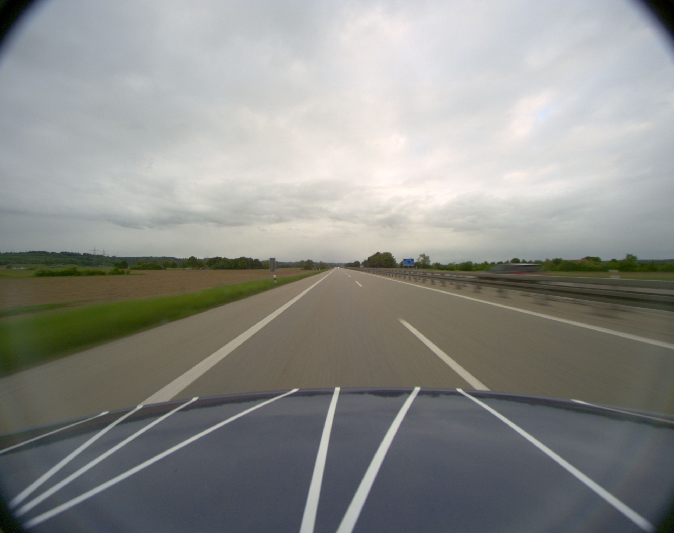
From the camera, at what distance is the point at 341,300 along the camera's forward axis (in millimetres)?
11200

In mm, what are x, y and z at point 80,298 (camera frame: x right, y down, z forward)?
(-24005, 2757, 22083)

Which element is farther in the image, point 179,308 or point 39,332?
point 179,308

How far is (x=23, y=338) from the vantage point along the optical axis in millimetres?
5530

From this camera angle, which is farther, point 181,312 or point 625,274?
point 625,274

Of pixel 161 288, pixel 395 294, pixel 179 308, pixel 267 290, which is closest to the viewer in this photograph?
pixel 179 308

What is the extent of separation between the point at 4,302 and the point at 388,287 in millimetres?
31866

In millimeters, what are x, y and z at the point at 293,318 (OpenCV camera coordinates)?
(-1489, 1639, 7926)

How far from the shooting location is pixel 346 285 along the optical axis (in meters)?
19.8

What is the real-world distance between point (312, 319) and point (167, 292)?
2703 centimetres

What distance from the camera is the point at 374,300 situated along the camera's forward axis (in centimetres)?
1094

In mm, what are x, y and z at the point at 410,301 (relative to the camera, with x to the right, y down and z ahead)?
(3190, 1410, 10394)

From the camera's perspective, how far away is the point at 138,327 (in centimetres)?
657

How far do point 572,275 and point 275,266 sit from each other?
22711mm

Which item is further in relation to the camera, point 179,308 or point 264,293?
point 264,293

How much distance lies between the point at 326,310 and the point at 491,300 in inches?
271

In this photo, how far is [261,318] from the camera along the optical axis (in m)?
8.11

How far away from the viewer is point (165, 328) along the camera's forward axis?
7.05m

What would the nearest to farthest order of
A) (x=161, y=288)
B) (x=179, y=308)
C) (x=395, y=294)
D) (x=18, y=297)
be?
(x=179, y=308)
(x=395, y=294)
(x=18, y=297)
(x=161, y=288)

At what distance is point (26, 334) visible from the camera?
5.88m

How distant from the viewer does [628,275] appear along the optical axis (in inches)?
748

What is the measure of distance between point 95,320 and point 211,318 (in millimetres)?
3009

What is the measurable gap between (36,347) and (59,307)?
747 inches
